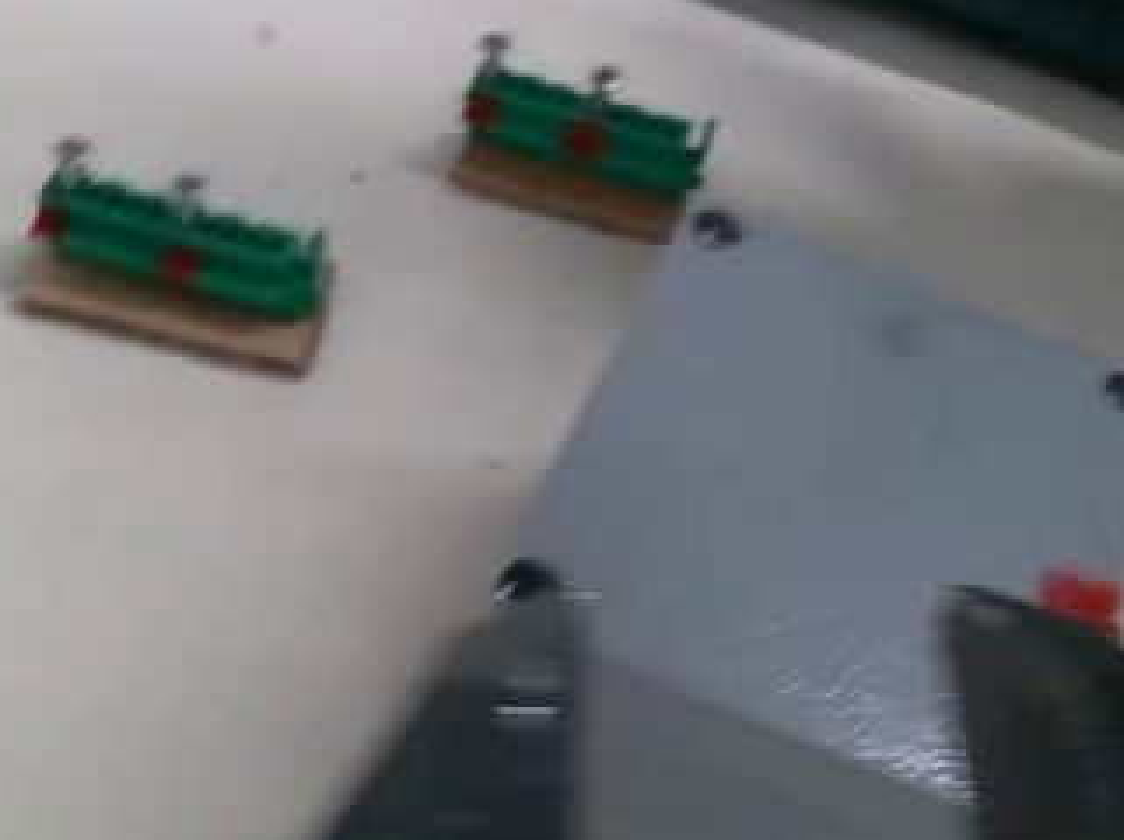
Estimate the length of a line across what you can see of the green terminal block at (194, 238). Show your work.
Physical size ~ 4.8 cm
Endpoints: (44, 191), (325, 279)
Size in the image = sqrt((325 - 44)**2 + (279 - 191)**2) = 294 px
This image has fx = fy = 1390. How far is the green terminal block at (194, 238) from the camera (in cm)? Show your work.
Depth = focal length * physical size / size in the image = 1390 * 4.8 / 294 = 22.7 cm
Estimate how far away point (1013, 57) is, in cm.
32.1
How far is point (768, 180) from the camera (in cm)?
28.9
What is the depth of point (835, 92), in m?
0.31
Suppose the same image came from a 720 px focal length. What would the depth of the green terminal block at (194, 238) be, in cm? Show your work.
Depth = focal length * physical size / size in the image = 720 * 4.8 / 294 = 11.8 cm
